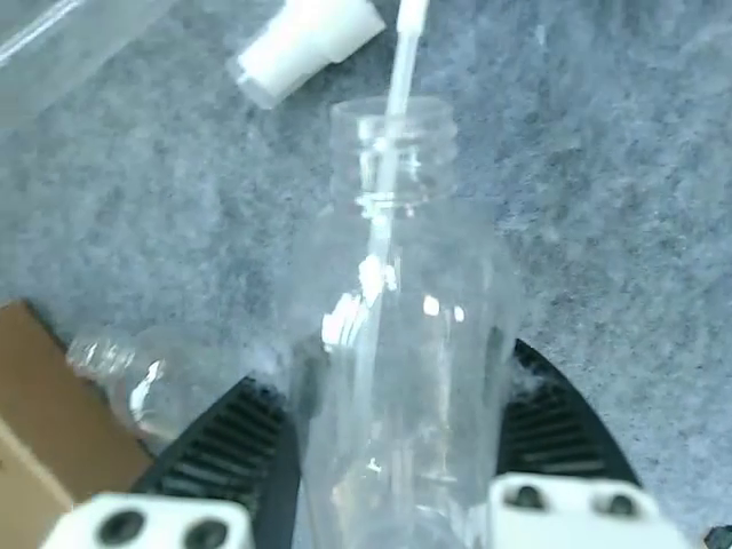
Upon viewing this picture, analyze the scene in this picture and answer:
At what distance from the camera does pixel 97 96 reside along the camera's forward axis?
6.34 inches

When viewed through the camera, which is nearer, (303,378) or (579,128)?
(303,378)

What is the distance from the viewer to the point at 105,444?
0.197m

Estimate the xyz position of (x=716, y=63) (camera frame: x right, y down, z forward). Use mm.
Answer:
(97, -58, 142)

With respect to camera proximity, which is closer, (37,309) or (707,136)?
(707,136)

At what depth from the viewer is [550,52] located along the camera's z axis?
0.145m

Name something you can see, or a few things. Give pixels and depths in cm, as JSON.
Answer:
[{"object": "thin tube", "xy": [397, 92], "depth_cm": 15.2}, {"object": "empty bottle", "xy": [126, 366], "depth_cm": 18.6}]

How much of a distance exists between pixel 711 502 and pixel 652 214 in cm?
12.4

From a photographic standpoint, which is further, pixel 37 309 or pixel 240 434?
pixel 37 309

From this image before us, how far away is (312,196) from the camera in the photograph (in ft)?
0.551

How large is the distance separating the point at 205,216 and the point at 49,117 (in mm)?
57

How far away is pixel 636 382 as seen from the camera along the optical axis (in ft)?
0.603

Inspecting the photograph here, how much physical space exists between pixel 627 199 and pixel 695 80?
3.7 centimetres

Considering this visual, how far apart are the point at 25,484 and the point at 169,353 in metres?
0.106

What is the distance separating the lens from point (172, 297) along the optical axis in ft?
0.617

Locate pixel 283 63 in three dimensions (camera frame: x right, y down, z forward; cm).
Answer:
(-2.2, -5.6, 13.7)

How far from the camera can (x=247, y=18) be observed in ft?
0.485

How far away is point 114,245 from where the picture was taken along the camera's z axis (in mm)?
182
